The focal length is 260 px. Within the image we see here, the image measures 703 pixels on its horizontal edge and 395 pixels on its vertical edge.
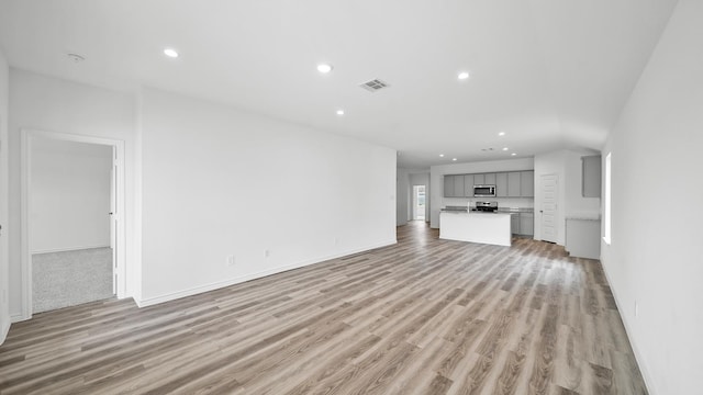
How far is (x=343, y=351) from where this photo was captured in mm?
2340

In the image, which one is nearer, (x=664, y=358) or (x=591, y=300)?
(x=664, y=358)

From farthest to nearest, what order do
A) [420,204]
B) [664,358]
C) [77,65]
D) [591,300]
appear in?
1. [420,204]
2. [591,300]
3. [77,65]
4. [664,358]

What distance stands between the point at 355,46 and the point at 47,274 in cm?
629

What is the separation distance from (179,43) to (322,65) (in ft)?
4.18

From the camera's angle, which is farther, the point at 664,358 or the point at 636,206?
the point at 636,206

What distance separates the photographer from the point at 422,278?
441cm

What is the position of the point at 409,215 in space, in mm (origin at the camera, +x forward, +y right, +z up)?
(13602, 2991, -940)

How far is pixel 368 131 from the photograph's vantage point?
5.43 m

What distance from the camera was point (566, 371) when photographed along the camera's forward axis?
6.86 ft

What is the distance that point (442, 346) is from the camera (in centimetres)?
243

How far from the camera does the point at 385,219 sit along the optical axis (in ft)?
23.9

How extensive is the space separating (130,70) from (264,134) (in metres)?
1.87

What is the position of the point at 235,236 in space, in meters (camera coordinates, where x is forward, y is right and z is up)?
(4.10, -1.81, -0.61)

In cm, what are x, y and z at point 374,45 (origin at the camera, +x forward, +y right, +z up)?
(230, 20, 134)

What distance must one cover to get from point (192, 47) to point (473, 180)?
9.96 meters

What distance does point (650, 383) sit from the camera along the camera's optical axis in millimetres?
1857

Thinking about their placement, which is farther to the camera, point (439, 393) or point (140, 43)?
point (140, 43)

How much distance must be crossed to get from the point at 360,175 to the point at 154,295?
14.9 ft

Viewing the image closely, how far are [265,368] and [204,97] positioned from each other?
3.40 meters

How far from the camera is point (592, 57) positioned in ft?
7.41

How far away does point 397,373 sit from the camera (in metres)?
2.05

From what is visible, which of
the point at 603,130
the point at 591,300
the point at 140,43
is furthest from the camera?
the point at 603,130
